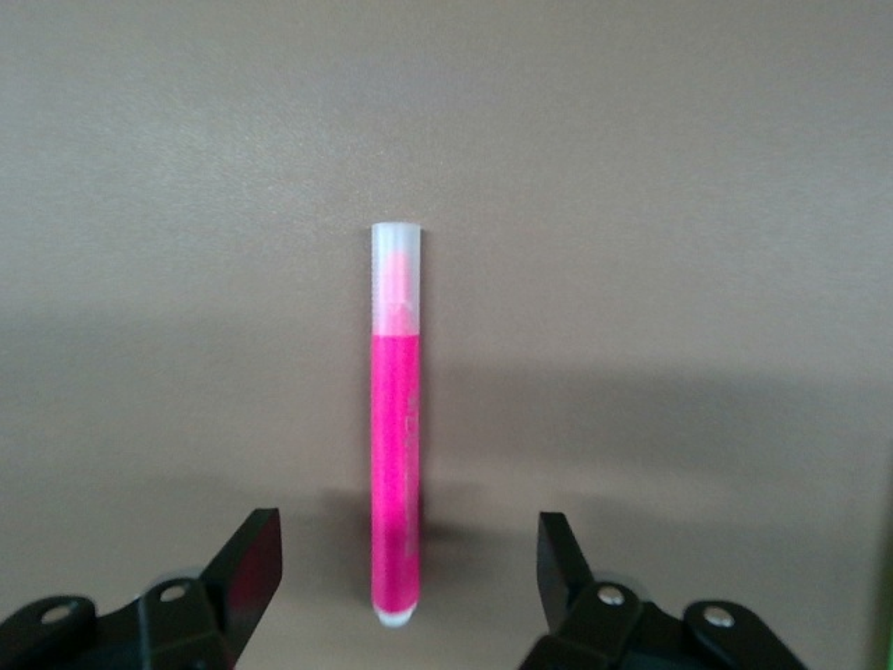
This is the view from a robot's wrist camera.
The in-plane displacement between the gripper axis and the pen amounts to 0.2in to the left and 1.1in up.
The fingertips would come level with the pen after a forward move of 0.4in.
